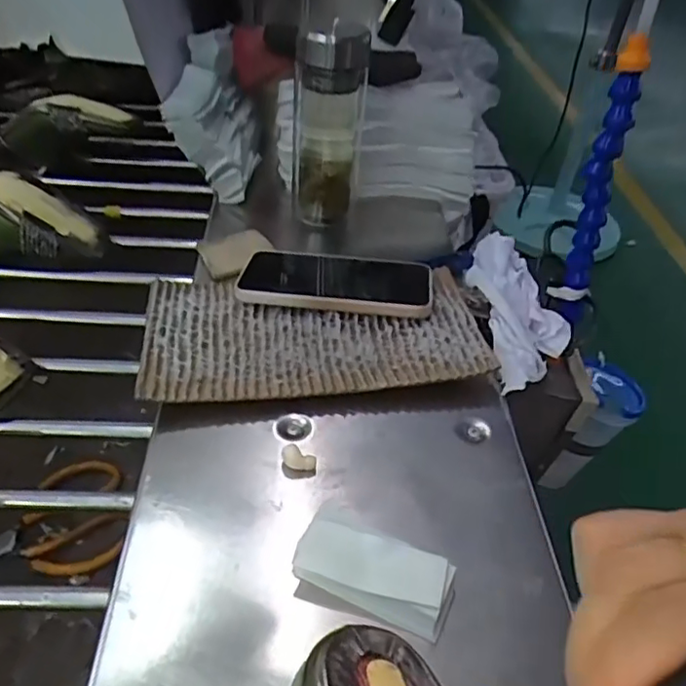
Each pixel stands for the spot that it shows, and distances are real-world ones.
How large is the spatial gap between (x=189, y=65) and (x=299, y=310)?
0.993ft

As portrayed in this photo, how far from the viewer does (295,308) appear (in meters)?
0.472

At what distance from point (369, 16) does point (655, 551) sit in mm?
714

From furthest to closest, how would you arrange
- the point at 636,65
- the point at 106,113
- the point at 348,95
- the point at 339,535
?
the point at 106,113 > the point at 348,95 > the point at 636,65 > the point at 339,535

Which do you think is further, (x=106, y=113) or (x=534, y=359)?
(x=106, y=113)

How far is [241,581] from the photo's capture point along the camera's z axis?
0.612 metres

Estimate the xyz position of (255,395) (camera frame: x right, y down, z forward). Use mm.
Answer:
(-59, 35, 403)

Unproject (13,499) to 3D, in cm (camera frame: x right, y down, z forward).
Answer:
(-22.2, 10.5, 40.0)

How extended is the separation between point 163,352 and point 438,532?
22.5 cm

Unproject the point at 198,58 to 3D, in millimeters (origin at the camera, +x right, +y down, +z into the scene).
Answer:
(-148, -291, 607)

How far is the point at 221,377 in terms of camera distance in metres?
0.416

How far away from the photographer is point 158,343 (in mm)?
431

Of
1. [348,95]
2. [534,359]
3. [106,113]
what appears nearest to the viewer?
[534,359]

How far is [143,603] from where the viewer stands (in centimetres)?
58.9

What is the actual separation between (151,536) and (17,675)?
150 millimetres

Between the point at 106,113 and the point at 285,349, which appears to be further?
the point at 106,113

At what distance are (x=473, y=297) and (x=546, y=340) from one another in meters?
0.068

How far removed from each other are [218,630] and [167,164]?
0.543 metres

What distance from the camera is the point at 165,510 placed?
0.580 meters

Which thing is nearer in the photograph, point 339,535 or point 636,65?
point 339,535

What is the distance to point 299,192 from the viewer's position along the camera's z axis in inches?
22.98

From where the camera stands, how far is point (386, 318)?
465 mm

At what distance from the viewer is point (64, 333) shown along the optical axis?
0.536 metres
